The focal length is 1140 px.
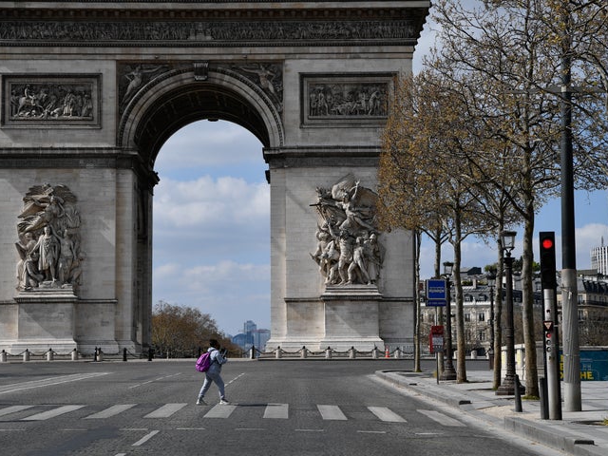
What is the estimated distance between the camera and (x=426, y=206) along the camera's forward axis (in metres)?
37.8

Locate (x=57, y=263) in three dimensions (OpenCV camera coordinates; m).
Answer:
(-12.52, 1.81, 58.00)

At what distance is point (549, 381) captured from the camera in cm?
2191

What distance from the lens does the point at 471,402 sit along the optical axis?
27.4 m

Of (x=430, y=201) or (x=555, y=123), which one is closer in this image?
(x=555, y=123)

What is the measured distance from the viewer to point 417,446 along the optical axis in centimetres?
1786

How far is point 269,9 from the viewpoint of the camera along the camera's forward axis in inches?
2330

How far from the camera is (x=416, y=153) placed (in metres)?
31.6

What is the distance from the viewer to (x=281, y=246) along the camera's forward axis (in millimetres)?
59773

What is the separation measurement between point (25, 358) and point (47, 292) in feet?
12.5

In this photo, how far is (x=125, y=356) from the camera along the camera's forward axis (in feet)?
188

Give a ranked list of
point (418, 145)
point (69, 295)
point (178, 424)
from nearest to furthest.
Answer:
point (178, 424)
point (418, 145)
point (69, 295)

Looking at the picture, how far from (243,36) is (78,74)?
8.83m

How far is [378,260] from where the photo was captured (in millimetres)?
58979

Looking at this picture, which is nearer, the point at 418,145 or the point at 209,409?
the point at 209,409

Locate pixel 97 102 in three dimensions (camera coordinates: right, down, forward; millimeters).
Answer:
(-10770, -6561, 59552)

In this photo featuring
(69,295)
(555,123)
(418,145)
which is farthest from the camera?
(69,295)

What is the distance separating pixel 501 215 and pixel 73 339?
31716 millimetres

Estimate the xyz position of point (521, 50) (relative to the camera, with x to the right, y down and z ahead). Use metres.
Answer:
(5.19, -4.24, 27.43)

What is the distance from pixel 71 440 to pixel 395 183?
23.3m

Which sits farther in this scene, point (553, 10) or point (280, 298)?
point (280, 298)

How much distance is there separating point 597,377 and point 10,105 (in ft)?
111

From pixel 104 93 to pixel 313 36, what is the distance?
1129 cm
